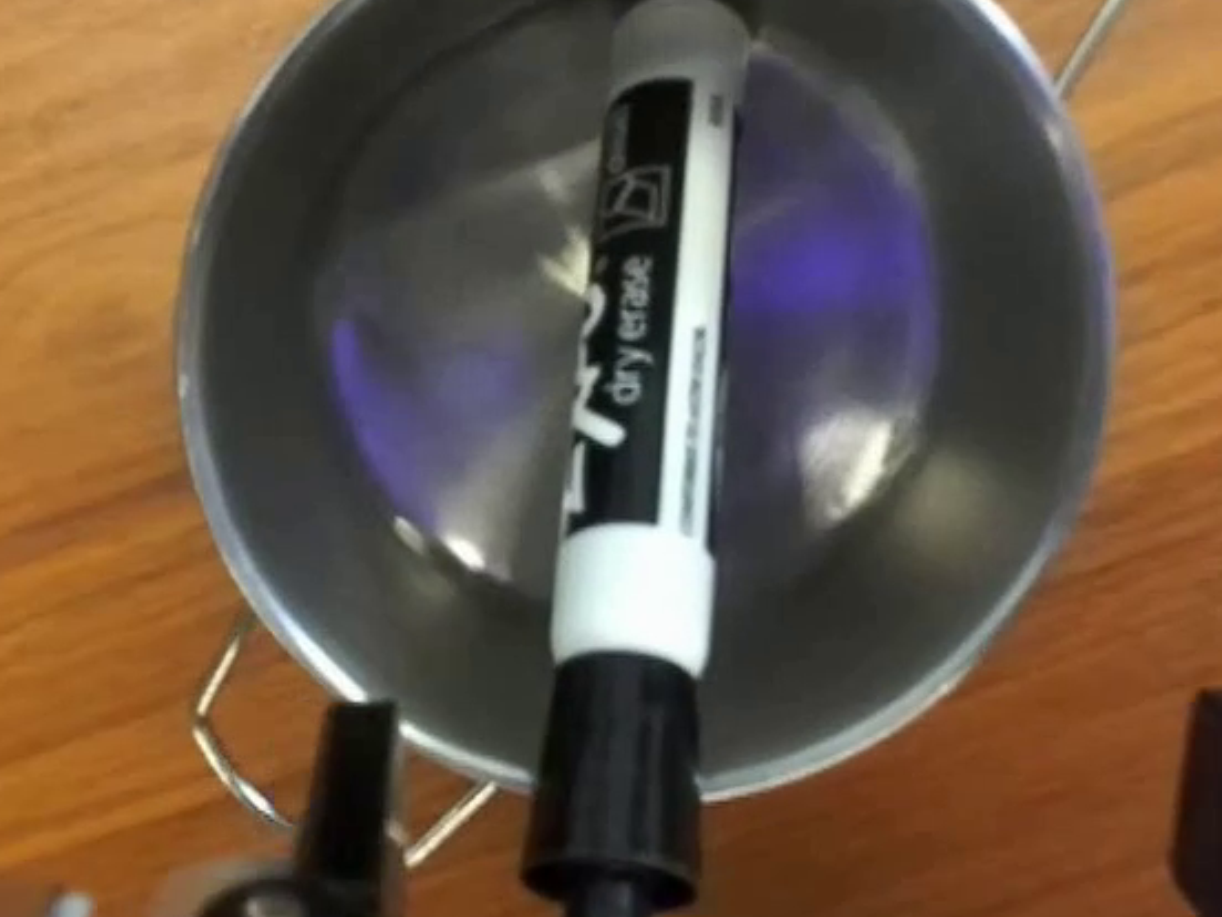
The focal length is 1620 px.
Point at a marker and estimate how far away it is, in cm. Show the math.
Pixel: (654, 313)
Endpoints: (573, 463), (714, 477)
Size in pixels = sqrt((714 - 573)^2 + (477 - 463)^2) = 142 px
Physical size ≈ 1.7 cm
Distance from the camera = focal length * physical size / size in pixels = 1620 * 1.7 / 142 = 19.4 cm
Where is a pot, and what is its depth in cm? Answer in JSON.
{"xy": [1017, 337], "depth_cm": 19.8}
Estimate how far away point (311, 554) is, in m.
0.20
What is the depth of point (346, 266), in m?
0.23
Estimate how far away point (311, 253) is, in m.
0.21
